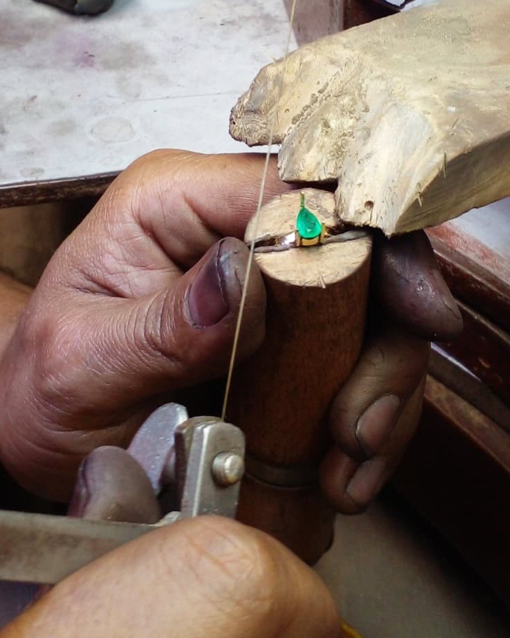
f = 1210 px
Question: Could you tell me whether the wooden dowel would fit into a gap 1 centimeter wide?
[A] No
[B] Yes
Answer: [A] No

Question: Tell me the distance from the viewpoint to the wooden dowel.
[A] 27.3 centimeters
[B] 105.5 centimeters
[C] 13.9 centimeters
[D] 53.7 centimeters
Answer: [A] 27.3 centimeters

